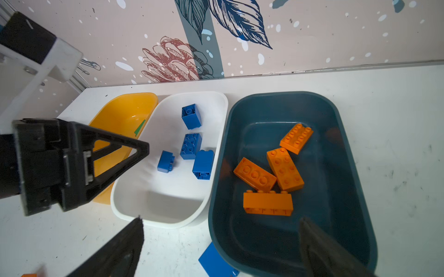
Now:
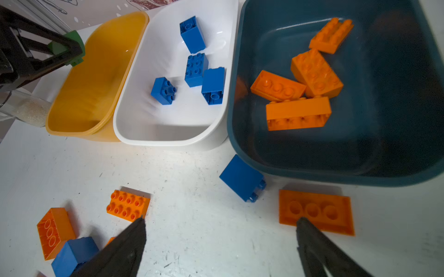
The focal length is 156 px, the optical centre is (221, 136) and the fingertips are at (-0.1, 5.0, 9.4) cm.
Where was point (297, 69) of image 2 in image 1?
[270, 162]
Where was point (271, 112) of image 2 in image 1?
[247, 201]
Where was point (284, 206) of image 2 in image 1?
out of view
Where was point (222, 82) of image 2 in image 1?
[210, 165]
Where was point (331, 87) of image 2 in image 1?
[295, 183]
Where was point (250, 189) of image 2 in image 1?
out of view
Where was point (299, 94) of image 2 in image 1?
[271, 184]
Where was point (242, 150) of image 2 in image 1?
[217, 242]
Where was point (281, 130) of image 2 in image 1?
[257, 214]
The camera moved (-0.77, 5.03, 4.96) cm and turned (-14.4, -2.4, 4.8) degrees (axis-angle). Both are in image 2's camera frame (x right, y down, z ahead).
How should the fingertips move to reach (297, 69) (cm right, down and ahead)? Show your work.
Same point in image 1: (270, 162)
Lens distortion: small, but non-square pixels can throw off triangulation
Depth: about 20.4 cm
Right of the camera: about 10.0 cm
Down from the camera: about -8.2 cm
Offset = (right, down, depth) - fingertips = (10.0, -8.2, 20.4) - (-0.1, 5.0, 9.4) = (10.1, -13.2, 11.0) cm
Between the fingers? no
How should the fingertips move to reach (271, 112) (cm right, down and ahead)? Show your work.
Same point in image 1: (247, 201)
Lens distortion: small, but non-square pixels can throw off triangulation
Depth: about 17.9 cm
Right of the camera: about 5.8 cm
Down from the camera: about -2.5 cm
Offset = (right, down, depth) - fingertips = (5.8, -2.5, 17.9) - (-0.1, 5.0, 9.4) = (5.9, -7.5, 8.5) cm
Between the fingers? no
